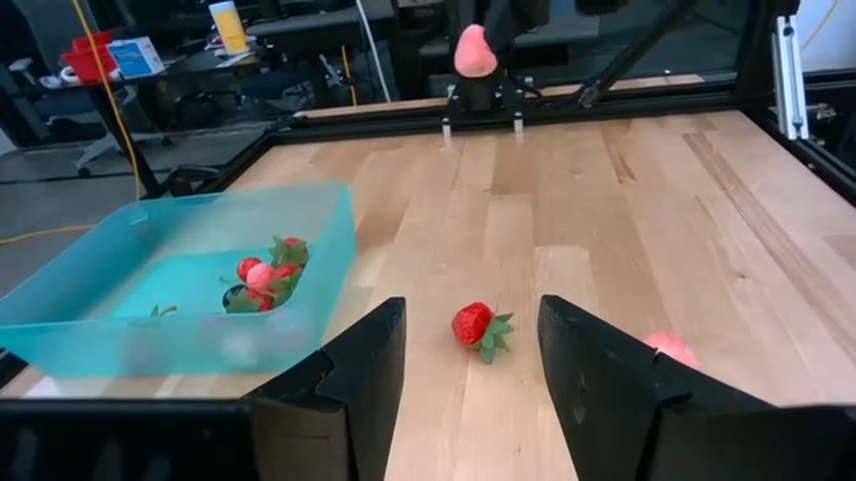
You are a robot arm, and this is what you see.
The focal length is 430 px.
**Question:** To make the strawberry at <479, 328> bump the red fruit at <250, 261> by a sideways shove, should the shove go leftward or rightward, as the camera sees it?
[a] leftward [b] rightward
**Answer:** a

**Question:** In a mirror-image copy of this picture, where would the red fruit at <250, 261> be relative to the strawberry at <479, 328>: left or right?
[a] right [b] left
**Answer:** a

